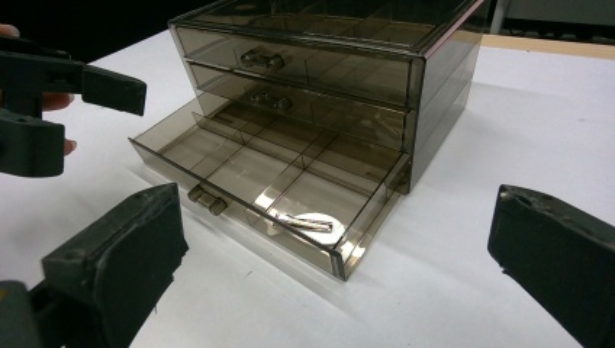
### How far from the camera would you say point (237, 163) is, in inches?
Point (237, 163) sits about 11.1 inches away.

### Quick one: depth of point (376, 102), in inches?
Around 7.6 inches.

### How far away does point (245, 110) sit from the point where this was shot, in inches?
12.8 inches.

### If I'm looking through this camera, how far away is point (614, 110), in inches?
Roughly 10.5 inches from the viewpoint.

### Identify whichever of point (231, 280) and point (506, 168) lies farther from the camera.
Point (506, 168), it's more distant.

